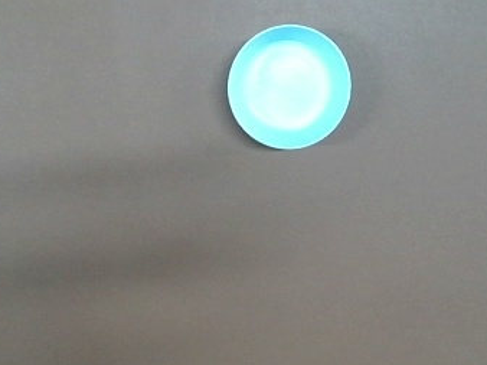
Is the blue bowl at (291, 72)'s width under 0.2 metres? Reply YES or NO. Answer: YES
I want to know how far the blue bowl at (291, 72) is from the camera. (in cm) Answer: 58.2 centimetres
